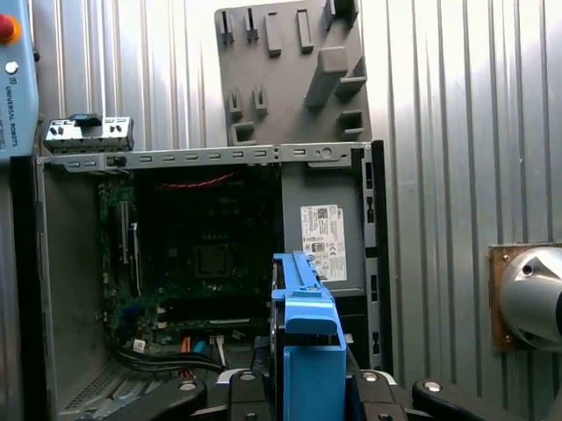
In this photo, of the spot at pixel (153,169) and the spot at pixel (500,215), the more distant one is the spot at pixel (500,215).
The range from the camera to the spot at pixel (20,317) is 33 cm.
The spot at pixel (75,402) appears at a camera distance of 38 cm.
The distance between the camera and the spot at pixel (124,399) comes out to 38 cm.
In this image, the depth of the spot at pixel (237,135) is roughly 48 cm.
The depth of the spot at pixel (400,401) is 10 cm.
